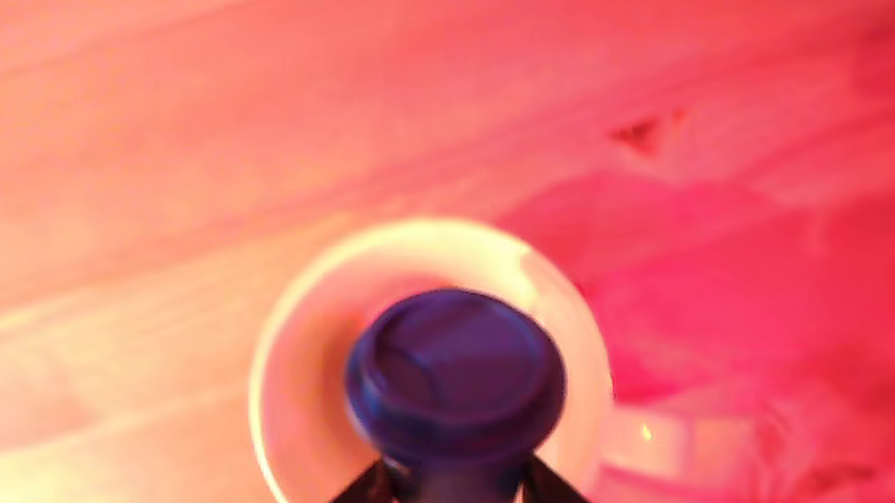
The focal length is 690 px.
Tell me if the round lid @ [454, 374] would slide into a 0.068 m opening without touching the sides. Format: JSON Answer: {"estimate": true}
